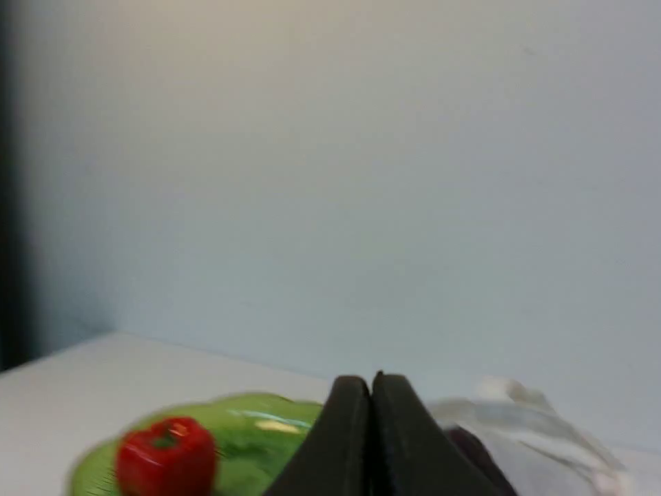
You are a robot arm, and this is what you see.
Is the spot at x=538, y=434 nearer the camera than pixel x=62, y=213 is? Return a boolean.
Answer: True
Not the pixel distance, the real one: how far is pixel x=62, y=213 from the spot at x=538, y=434? A rough figure will do.
Answer: Taking depth into account, pixel x=62, y=213 and the spot at x=538, y=434 are 676 mm apart.
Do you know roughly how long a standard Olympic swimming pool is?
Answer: An Olympic swimming pool is 50 metres long.
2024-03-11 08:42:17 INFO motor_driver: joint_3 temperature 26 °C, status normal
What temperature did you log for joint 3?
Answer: 26 °C
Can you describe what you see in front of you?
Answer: Dark gripper fingers point over a white surface holding a shiny green dish, a red item with a green top, and a whitish see-through item with something dark by it, with a plain pale wall behind.
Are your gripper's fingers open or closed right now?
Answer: Closed, or nearly so
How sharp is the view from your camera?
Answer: The picture is soft and blurry, with little fine detail visible.
What's the z-distance of pixel x=66, y=447 from the camera? A rough figure will do.
Answer: The distance from the camera to pixel x=66, y=447 is 574 mm.
